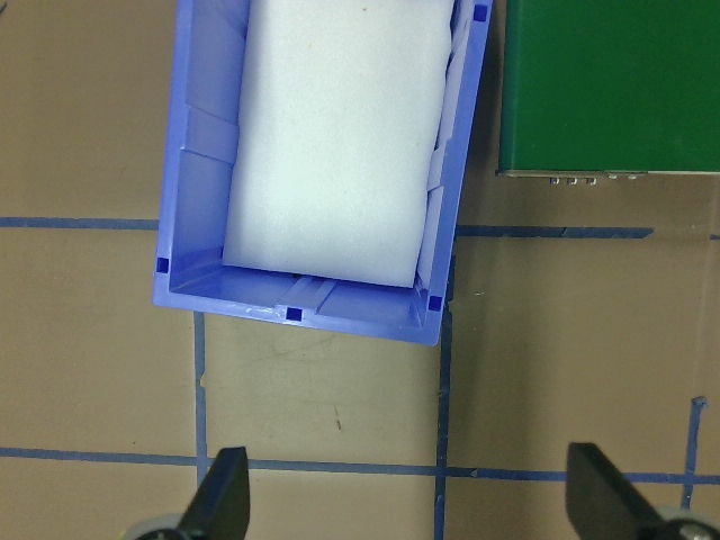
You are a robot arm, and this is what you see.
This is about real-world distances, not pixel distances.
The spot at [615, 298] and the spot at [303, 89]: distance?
339 mm.
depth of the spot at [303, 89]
440 mm.
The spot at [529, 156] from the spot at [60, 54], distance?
434 mm.
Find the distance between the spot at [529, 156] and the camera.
404 mm.
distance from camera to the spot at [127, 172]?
494 mm.
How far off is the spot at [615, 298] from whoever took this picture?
481 mm.
